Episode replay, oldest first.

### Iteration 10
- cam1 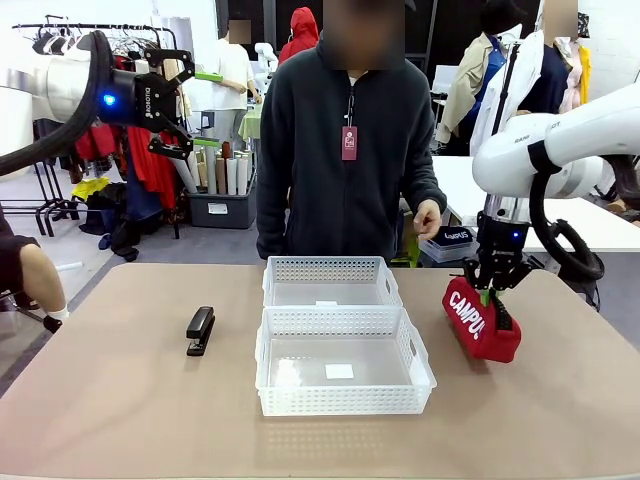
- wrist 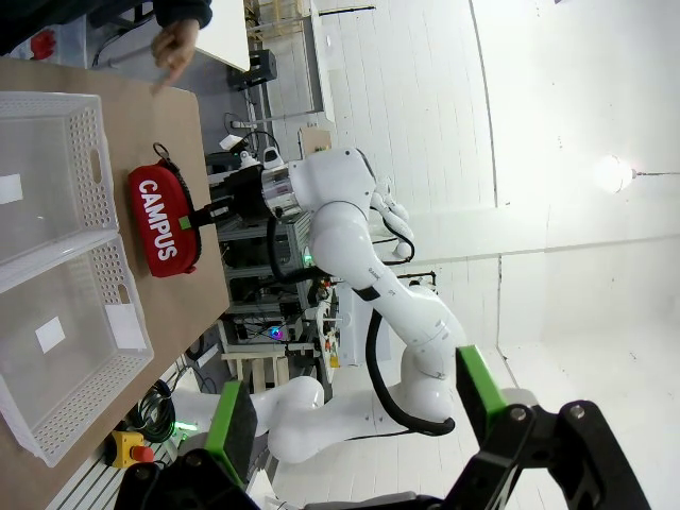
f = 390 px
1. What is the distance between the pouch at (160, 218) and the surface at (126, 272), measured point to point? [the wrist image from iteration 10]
Around 0.15 m, point to point.
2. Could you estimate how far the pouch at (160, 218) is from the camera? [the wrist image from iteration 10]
Roughly 0.64 m.

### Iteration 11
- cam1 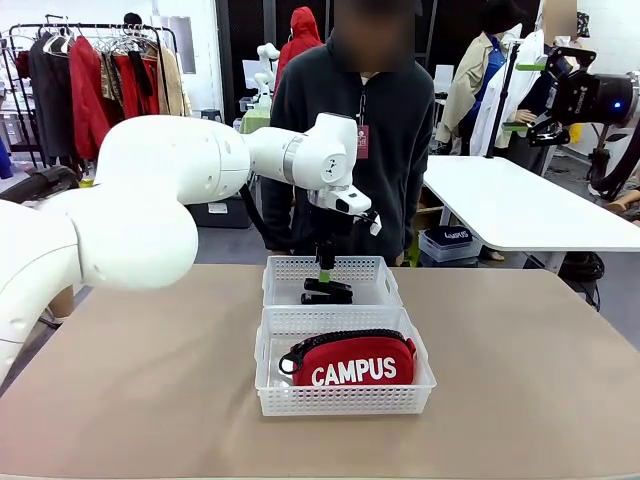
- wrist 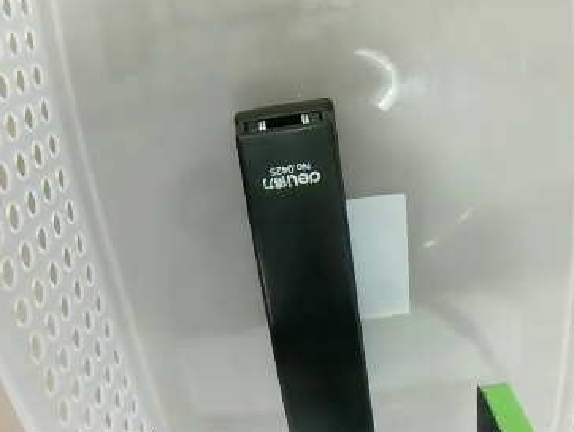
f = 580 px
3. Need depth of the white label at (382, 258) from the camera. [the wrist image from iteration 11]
0.21 m or so.
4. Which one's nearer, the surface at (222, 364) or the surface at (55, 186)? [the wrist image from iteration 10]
The surface at (55, 186) is nearer the lens.
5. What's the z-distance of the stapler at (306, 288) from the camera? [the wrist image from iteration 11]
About 0.17 m.
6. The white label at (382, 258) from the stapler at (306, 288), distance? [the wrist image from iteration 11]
Looks like 0.05 m.
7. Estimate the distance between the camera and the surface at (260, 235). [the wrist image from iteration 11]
I'd estimate 0.16 m.
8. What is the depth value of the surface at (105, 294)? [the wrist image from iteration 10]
It's roughly 0.54 m from the lens.
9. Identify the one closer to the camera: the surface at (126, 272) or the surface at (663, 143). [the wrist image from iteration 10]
The surface at (126, 272) is closer to the camera.
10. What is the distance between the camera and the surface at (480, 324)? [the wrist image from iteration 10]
Estimated at 4.50 m.
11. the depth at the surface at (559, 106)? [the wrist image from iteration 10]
Its depth is about 3.59 m.
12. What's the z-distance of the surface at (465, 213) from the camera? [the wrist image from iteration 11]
Roughly 0.20 m from the viewpoint.
